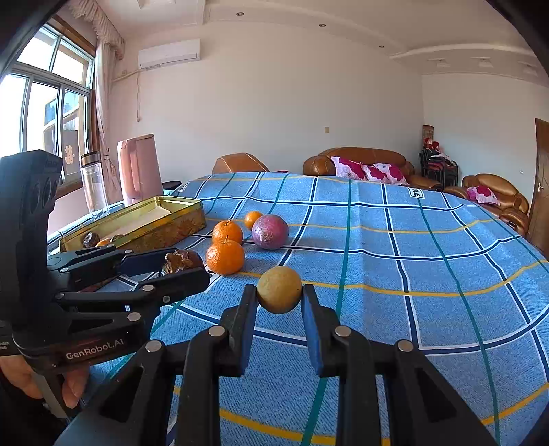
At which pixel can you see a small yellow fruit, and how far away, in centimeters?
[279,289], 10.9 centimeters

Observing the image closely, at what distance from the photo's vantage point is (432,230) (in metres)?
0.30

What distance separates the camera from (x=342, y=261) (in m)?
0.26

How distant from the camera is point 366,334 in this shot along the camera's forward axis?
0.15 metres

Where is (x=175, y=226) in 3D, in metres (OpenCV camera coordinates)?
(-0.173, -0.017, 0.328)

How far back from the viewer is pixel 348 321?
16.8 cm

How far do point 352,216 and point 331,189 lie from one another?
0.291 feet

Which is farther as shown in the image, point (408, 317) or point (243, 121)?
point (243, 121)

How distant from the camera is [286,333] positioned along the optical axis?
16.4cm

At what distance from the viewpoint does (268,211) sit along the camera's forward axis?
424mm

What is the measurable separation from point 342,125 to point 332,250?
3.08 m

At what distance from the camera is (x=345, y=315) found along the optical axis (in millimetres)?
176

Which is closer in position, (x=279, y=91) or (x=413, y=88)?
(x=279, y=91)

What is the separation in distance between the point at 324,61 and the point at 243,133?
1.69 metres

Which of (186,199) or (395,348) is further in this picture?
(186,199)

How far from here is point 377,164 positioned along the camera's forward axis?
2.63 metres

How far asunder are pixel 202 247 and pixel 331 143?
116.67 inches

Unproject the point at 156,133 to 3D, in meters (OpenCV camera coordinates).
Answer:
(-1.460, -1.254, 2.036)
